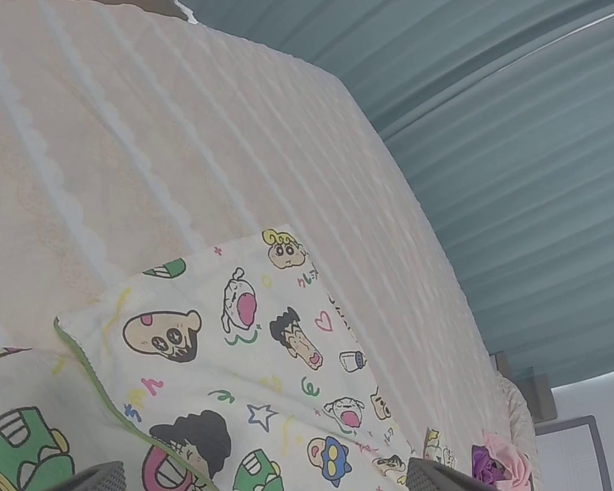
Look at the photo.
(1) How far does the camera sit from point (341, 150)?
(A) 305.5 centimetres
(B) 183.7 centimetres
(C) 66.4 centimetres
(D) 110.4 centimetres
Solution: C
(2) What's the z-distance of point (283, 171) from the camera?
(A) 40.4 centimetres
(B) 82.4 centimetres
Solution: A
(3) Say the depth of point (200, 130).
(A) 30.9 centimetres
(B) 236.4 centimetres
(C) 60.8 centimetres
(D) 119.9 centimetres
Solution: A
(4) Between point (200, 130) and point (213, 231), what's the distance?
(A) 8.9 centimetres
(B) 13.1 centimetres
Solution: B
